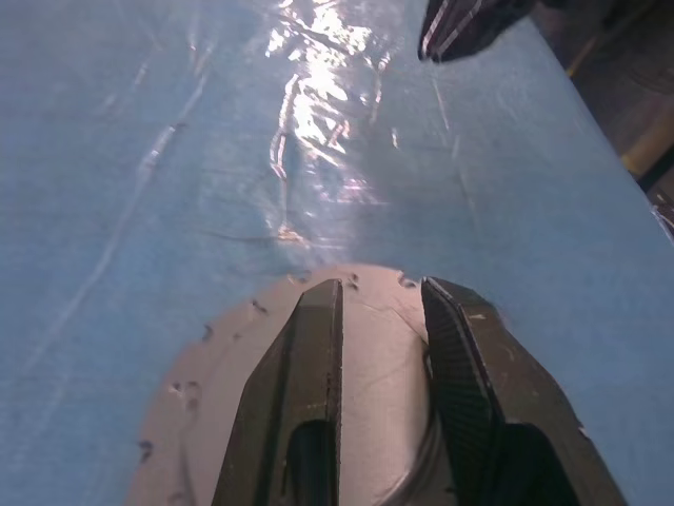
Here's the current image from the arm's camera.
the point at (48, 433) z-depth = 135 mm
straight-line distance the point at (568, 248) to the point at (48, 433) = 237 mm
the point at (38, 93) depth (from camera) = 234 mm
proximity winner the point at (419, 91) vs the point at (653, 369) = the point at (653, 369)
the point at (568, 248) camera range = 215 mm
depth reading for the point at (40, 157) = 206 mm
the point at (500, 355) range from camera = 70 mm
